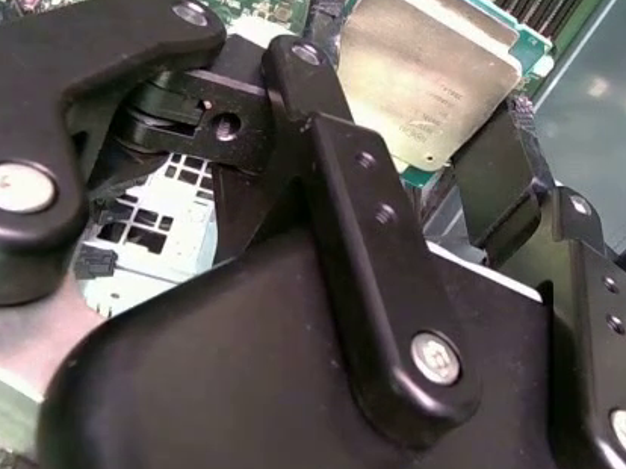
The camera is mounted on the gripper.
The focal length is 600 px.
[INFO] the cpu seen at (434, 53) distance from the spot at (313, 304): 8.6 cm
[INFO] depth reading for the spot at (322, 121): 9.3 cm
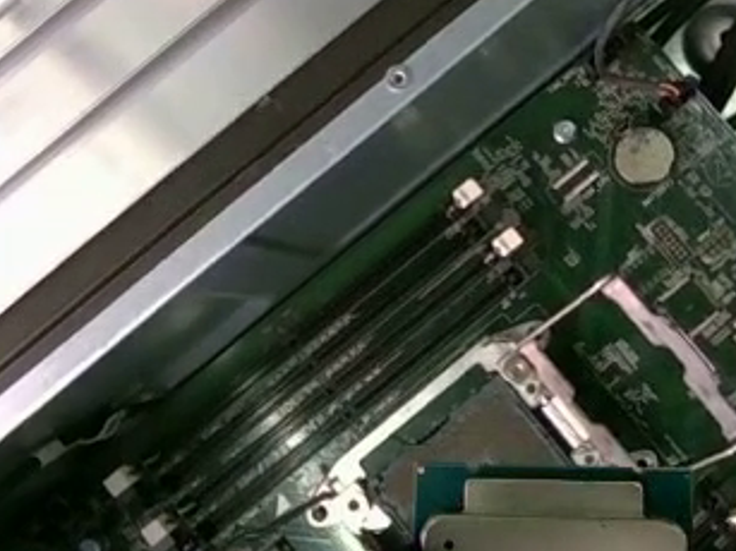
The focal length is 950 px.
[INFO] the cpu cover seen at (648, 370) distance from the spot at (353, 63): 18.1 cm
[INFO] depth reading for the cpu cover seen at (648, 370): 31.4 cm
